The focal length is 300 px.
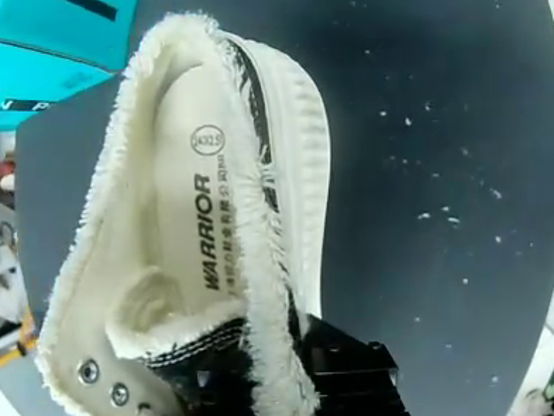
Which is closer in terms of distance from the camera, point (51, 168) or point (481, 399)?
point (481, 399)

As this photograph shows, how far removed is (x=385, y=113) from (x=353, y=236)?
8.4cm

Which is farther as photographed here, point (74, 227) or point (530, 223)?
point (74, 227)

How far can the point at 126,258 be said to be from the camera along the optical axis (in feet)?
0.34

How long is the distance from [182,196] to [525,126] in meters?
0.22

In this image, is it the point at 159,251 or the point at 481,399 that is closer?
the point at 159,251

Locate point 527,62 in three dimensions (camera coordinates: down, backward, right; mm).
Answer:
(-109, -140, 181)

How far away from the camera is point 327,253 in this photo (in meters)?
0.20

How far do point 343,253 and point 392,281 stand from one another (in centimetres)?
4.0

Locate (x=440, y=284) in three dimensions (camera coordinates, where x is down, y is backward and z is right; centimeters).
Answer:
(5.2, -17.8, 11.1)

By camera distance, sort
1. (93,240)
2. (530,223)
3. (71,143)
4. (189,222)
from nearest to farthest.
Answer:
(93,240)
(189,222)
(530,223)
(71,143)

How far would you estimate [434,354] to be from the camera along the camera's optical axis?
0.598ft

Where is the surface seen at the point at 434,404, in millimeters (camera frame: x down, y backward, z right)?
(165, -184, 130)

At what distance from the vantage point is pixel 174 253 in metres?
0.12

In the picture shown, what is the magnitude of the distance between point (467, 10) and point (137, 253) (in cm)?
25.6

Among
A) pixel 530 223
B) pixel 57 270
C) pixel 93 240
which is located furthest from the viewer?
pixel 57 270

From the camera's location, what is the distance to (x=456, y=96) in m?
0.16

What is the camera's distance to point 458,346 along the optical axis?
6.93 inches

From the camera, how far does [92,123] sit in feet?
0.86

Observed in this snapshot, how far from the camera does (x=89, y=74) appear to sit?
0.22m

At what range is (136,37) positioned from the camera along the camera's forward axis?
23.5cm

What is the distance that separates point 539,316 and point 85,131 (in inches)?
17.98

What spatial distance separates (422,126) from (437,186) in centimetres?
4.1
